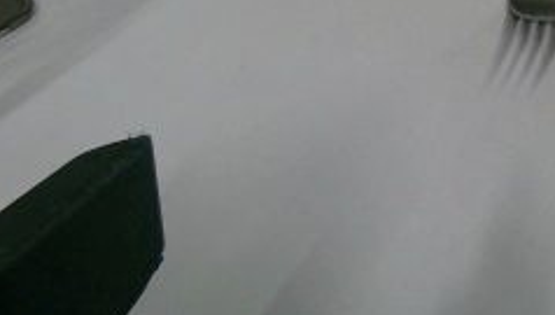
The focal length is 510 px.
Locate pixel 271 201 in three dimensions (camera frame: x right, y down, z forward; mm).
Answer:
(-1, 13, 153)

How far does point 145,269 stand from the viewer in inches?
3.34

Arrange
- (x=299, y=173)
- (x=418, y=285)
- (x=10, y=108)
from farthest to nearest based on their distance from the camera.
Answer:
1. (x=10, y=108)
2. (x=299, y=173)
3. (x=418, y=285)

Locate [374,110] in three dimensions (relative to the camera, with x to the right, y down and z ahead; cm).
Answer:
(3.3, -1.6, 17.0)

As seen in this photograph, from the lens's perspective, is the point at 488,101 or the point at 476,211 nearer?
the point at 476,211

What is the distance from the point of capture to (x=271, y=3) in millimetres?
203

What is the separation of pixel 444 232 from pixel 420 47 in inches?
3.01

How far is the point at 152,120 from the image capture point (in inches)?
6.80

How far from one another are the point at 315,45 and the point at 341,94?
2.5cm

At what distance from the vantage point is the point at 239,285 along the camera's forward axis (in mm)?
140

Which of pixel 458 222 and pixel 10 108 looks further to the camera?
pixel 10 108

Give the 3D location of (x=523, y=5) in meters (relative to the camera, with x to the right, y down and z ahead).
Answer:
(0.102, -0.063, 0.193)

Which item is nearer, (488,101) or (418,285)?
(418,285)

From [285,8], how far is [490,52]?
0.271 ft

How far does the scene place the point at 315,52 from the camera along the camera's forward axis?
186 mm

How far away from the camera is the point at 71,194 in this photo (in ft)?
0.23

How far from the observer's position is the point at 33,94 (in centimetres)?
18.1

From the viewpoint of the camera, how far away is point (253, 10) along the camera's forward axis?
20.1 centimetres

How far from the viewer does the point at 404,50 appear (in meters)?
0.19

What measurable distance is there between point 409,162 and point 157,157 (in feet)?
0.26

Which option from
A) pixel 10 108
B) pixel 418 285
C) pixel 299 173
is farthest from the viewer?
pixel 10 108

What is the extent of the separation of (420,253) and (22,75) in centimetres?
14.5

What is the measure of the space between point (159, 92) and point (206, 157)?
3.3 centimetres
